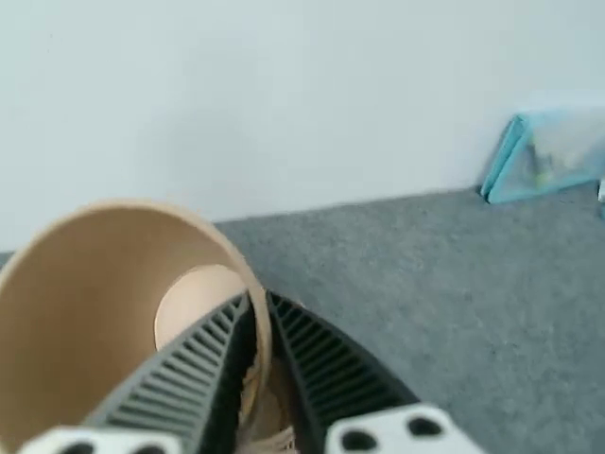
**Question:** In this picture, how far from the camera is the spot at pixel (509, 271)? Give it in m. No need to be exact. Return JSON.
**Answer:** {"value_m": 0.49}

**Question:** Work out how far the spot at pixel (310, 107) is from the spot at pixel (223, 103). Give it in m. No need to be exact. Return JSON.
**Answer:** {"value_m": 0.09}

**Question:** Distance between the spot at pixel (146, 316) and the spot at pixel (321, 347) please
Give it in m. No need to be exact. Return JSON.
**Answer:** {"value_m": 0.11}

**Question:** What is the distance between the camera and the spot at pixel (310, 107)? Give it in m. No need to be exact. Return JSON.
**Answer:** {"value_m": 0.42}

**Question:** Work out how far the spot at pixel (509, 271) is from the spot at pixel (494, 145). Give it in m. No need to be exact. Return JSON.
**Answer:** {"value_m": 0.17}

